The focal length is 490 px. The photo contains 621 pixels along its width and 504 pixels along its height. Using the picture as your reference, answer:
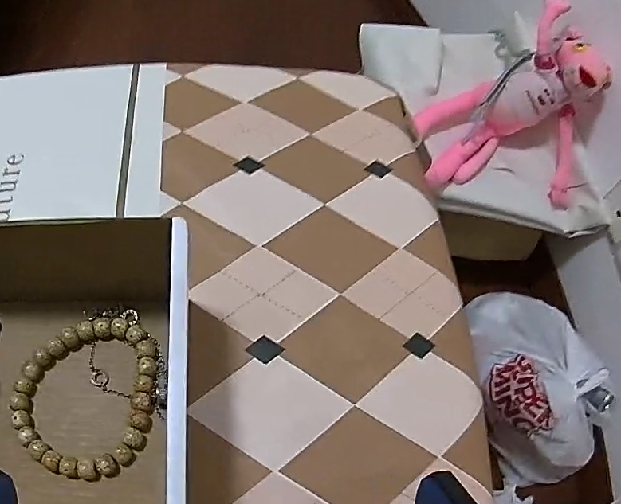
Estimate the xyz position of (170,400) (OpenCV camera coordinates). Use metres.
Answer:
(-0.044, 0.047, 0.148)

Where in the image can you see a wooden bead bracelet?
(83, 396)

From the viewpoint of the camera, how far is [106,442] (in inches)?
7.77

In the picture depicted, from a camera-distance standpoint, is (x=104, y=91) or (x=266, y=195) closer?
(x=266, y=195)

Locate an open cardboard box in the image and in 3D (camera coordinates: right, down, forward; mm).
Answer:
[174, 352], at (-45, 33, 157)

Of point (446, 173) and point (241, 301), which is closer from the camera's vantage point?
point (241, 301)

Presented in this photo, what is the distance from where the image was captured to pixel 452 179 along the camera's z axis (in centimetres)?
68.4

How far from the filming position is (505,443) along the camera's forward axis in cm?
62.6

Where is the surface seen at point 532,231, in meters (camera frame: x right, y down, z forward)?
(0.360, -0.045, 0.742)

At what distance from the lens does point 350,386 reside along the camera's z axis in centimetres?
23.9

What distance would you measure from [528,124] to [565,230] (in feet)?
0.574

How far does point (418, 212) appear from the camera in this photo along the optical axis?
0.308 metres

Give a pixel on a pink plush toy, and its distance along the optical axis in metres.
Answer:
(522, 104), 0.707 metres

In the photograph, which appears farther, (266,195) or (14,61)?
(14,61)

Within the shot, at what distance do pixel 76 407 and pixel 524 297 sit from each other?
686mm

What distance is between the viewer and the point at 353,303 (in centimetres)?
26.4

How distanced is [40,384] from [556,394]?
58.2 centimetres

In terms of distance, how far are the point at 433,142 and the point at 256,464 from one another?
2.018 feet

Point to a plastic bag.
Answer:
(528,399)

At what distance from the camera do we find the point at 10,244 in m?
0.184

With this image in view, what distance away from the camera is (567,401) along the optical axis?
22.06 inches
